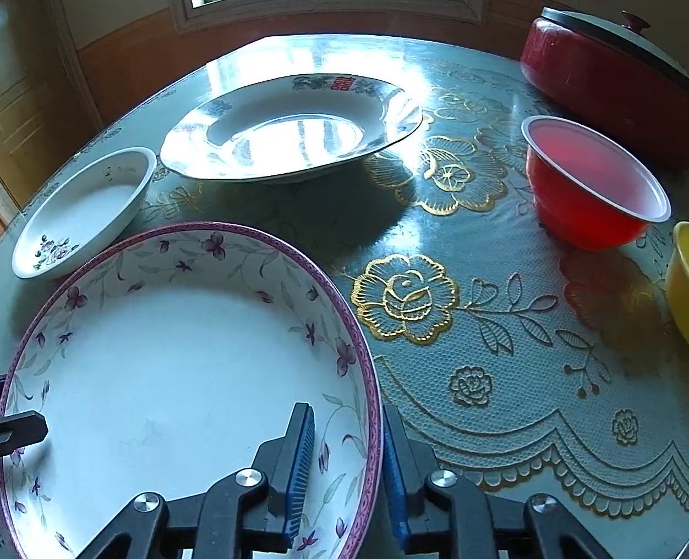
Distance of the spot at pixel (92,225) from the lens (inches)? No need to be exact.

Roughly 9 in

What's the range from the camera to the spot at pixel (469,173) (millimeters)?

Roughly 241 mm

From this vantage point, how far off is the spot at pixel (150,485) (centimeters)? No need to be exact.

Roughly 11 cm

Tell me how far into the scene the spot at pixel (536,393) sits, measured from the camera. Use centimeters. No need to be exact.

Roughly 13 cm

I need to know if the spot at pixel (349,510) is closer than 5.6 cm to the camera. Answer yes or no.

No

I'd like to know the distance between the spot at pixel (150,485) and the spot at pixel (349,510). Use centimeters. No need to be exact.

Roughly 9 cm

